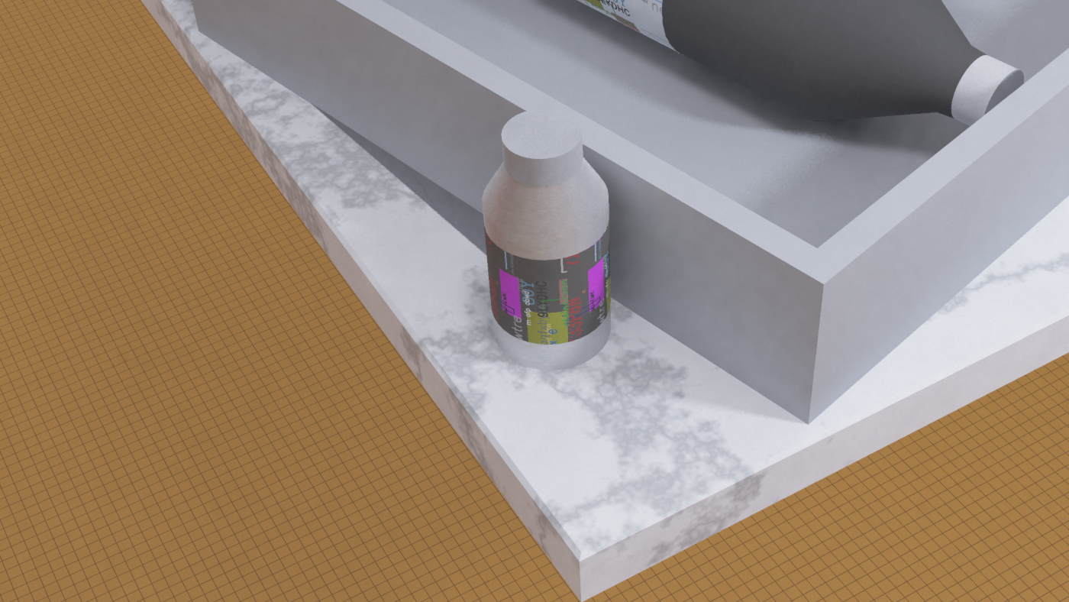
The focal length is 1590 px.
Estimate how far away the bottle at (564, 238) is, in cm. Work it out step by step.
True span: about 4.7 cm
Edge pixels: (486, 241), (608, 237)
Span in pixels = sqrt((608 - 486)^2 + (241 - 237)^2) = 122 px
Depth = focal length * true span / span in pixels = 1590 * 4.7 / 122 = 61.3 cm
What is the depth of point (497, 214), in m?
0.597
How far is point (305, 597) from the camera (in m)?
1.574
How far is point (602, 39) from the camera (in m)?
0.800
